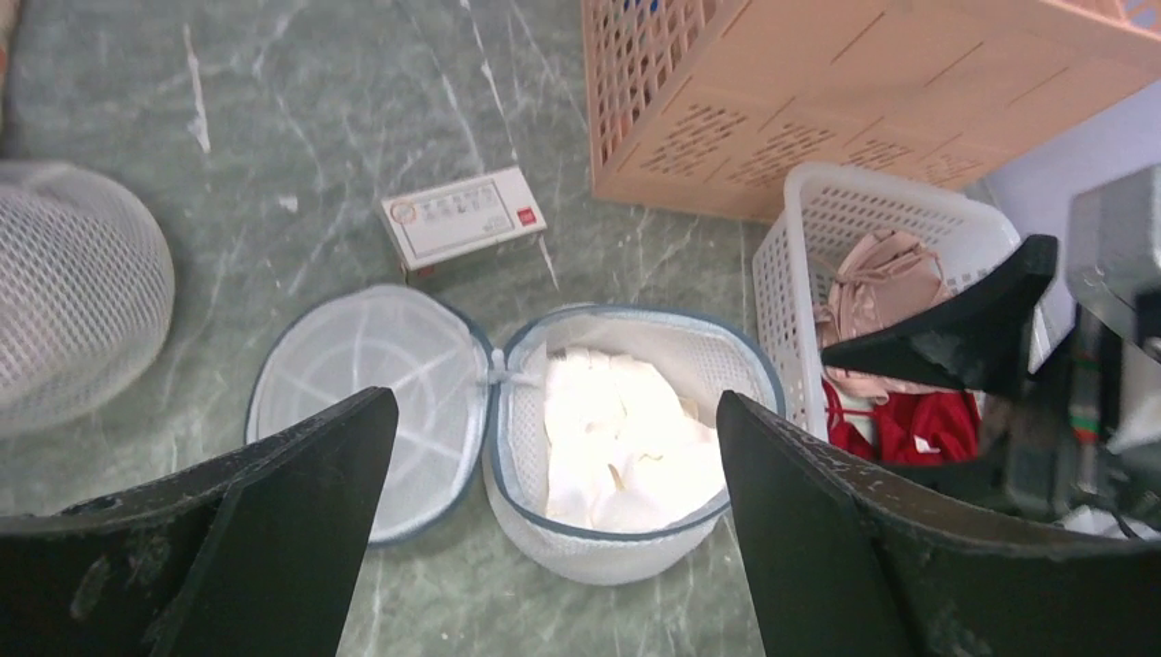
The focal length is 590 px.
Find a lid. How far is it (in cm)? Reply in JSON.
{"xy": [385, 338], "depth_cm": 36.5}
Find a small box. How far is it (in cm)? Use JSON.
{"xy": [449, 219], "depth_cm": 42.3}
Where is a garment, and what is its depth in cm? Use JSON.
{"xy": [924, 423], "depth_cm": 52.1}
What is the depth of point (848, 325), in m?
0.530
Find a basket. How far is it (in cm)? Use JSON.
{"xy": [905, 88], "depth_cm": 39.2}
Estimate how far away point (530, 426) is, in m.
0.346
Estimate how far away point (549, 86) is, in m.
0.532
